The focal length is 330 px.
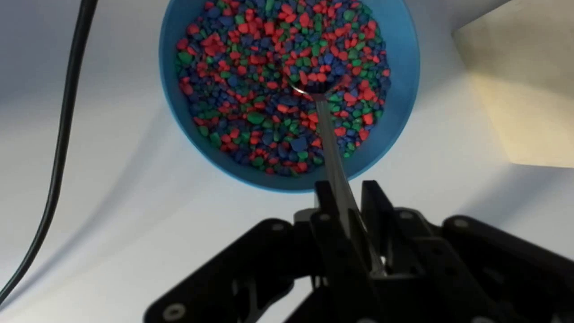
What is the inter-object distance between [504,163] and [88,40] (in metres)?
0.382

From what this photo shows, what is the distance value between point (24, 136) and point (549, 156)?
426mm

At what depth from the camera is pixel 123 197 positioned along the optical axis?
0.886 ft

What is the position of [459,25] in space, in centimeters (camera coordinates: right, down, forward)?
(15.5, -12.6, 30.0)

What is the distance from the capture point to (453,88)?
30.4cm

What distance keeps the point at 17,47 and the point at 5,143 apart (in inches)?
2.93

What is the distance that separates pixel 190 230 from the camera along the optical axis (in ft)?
0.919

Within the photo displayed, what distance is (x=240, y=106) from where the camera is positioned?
0.798 ft

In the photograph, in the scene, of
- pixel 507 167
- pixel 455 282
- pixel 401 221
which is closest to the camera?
pixel 455 282

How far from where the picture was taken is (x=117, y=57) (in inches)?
10.32

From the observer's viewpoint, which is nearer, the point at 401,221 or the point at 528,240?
the point at 401,221

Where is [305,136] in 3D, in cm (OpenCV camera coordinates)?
(1.2, -2.1, 24.9)

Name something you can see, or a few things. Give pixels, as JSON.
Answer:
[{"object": "black cable", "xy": [63, 135]}, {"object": "metal spoon", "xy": [331, 146]}]

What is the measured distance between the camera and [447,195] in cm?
31.1

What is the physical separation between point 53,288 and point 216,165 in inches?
7.13

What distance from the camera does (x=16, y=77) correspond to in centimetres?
25.3

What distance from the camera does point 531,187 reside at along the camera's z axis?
1.061ft

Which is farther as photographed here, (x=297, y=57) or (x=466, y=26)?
(x=466, y=26)
